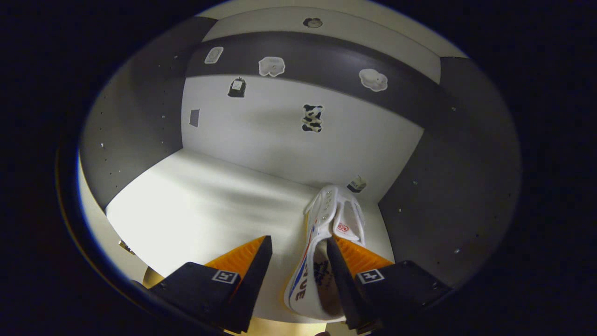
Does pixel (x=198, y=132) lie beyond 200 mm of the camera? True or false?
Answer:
True.
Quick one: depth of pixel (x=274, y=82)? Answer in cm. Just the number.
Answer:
20
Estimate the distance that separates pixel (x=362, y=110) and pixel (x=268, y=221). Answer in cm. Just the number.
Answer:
24
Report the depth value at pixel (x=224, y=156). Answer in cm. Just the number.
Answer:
30
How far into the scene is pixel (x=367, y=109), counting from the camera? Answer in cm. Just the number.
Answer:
21
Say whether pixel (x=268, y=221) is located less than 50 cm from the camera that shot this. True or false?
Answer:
True.
